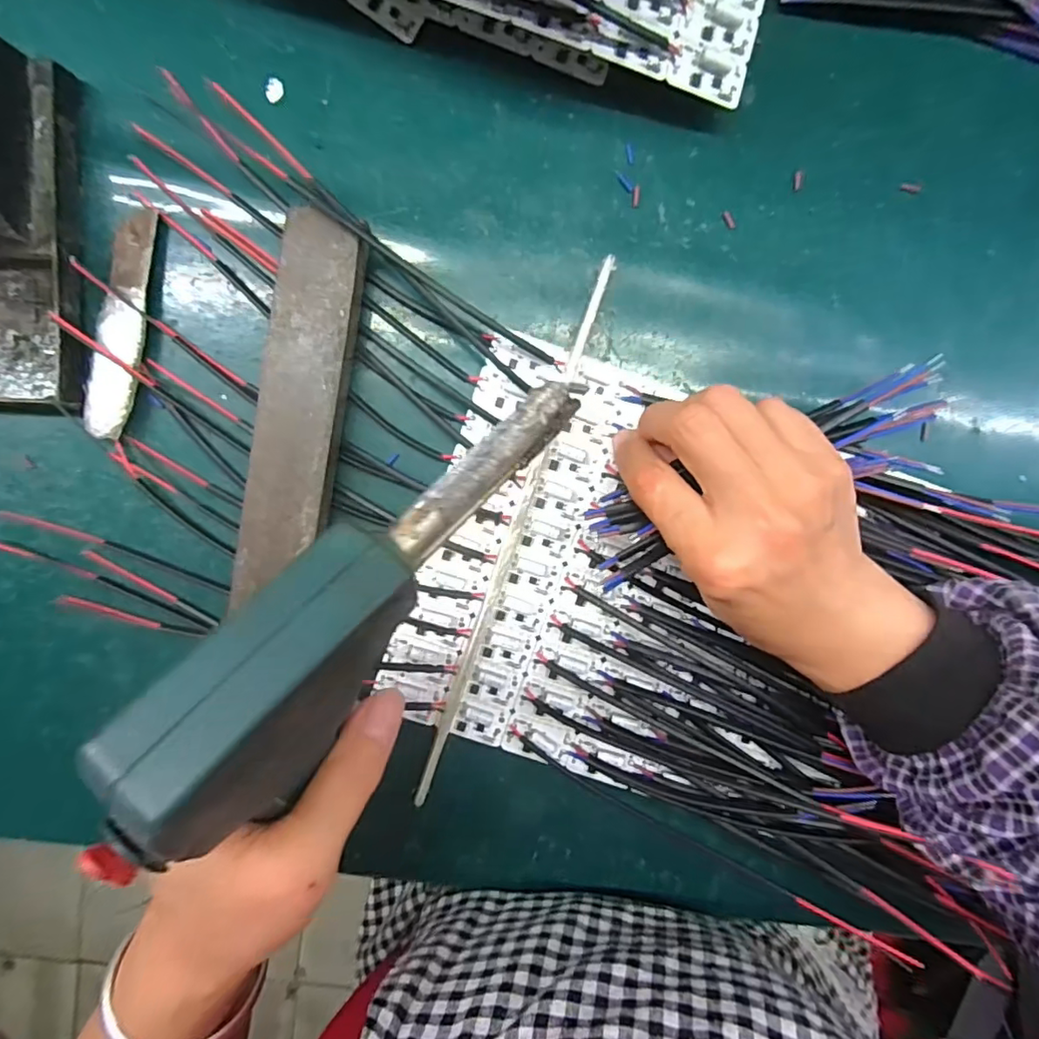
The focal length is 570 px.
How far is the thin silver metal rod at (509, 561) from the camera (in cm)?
27.8
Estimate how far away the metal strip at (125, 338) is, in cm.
26.3
